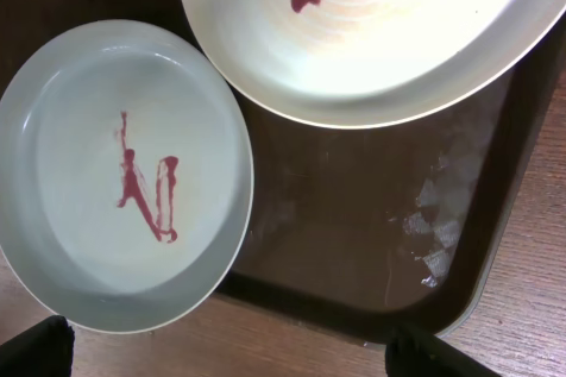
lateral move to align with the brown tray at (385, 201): Right: 8.7 centimetres
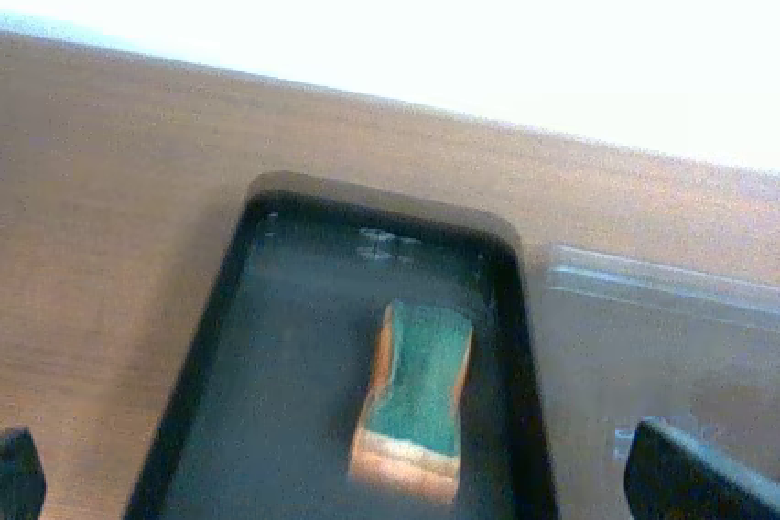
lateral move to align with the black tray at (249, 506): Left: 4.2 centimetres
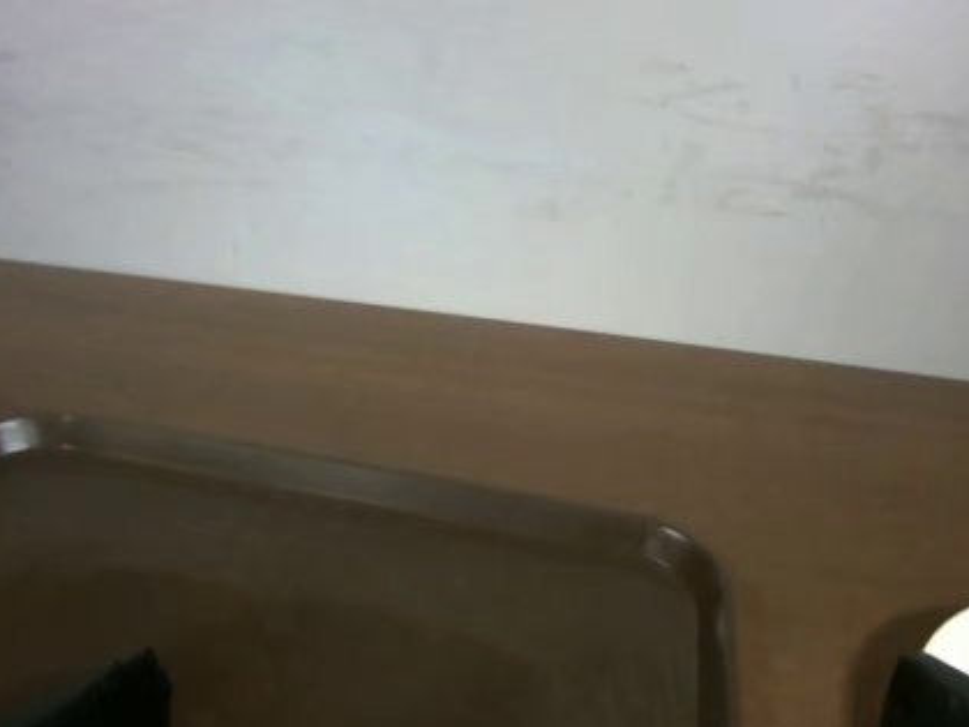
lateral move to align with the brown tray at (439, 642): Left: 3.6 centimetres
